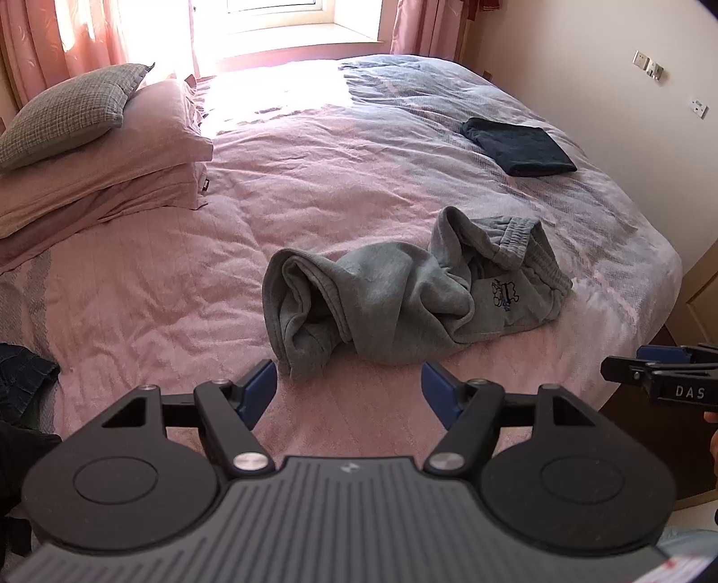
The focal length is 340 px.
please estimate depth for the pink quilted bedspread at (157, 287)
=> 51.9 centimetres
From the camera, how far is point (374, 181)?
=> 71.9 centimetres
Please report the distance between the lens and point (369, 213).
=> 65.9 centimetres
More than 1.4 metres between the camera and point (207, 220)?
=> no
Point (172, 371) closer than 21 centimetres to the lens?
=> no
